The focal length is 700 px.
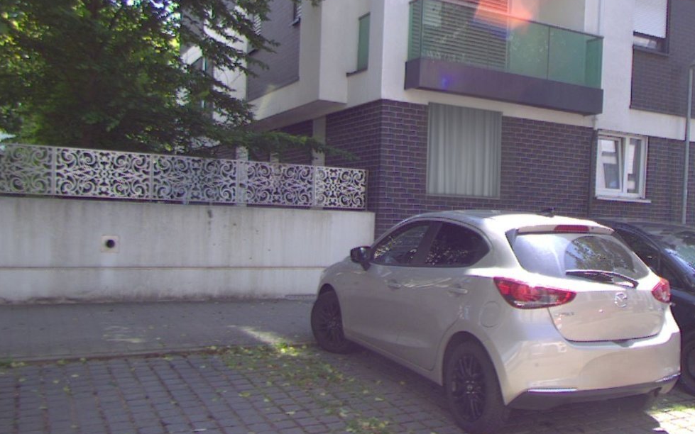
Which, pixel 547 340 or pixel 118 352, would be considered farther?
pixel 118 352

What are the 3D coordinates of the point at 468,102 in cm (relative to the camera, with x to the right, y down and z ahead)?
(206, -185, 1164)

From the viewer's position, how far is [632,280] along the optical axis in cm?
466

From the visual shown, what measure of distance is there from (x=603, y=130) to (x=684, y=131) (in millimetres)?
2017

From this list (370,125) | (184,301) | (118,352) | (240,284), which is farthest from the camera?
(370,125)

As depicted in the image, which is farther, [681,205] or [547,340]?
[681,205]

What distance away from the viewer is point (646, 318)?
4.63 metres

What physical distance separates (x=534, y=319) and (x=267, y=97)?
10729 mm

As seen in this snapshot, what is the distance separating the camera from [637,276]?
186 inches

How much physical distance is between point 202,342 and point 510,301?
349 cm

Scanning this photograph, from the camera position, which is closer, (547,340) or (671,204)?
(547,340)

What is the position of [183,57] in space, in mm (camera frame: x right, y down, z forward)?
(-2479, -2365, 11284)

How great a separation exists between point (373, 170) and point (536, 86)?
10.4ft

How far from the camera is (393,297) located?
5.65 m

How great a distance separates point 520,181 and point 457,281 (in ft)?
25.3

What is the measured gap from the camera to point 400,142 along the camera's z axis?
36.7 feet

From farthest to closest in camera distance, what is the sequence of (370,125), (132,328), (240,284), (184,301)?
1. (370,125)
2. (240,284)
3. (184,301)
4. (132,328)

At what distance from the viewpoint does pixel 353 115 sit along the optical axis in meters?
11.8

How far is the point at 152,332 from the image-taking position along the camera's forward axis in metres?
7.28

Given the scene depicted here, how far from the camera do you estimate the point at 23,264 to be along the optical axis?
9.29 metres

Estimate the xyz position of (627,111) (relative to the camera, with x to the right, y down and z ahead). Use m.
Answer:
(5.47, -1.99, 13.14)

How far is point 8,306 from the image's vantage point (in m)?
8.61

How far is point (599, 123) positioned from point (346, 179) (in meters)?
5.15
